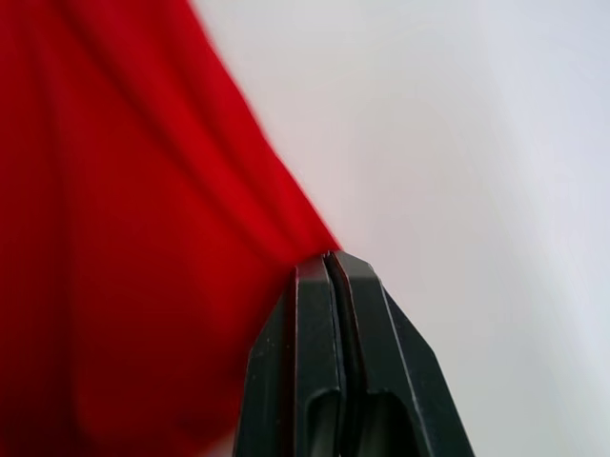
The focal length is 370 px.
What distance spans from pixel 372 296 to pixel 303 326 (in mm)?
14

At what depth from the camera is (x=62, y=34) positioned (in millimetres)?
91

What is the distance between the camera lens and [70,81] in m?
0.090

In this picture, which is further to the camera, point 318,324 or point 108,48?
point 108,48

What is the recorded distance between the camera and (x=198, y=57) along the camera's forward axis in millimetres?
99

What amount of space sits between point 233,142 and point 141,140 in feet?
0.073

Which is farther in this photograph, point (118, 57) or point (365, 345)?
point (118, 57)

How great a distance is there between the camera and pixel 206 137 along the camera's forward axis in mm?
94

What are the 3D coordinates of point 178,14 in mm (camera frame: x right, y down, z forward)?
(-34, -57, 100)

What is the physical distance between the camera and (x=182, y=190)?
0.090 metres

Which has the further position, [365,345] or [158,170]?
[158,170]

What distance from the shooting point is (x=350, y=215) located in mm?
101

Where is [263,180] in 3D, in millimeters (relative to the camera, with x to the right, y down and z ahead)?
(-11, -12, 96)

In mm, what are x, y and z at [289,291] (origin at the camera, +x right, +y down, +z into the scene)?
(-3, 13, 76)

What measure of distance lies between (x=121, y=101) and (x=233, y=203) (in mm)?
37

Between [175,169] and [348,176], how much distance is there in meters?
0.045

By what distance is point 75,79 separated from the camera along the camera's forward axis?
0.297 ft

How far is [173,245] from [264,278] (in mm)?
23

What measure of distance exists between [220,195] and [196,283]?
0.022 m

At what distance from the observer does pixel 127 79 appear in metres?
0.093

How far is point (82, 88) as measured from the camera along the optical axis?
91 millimetres
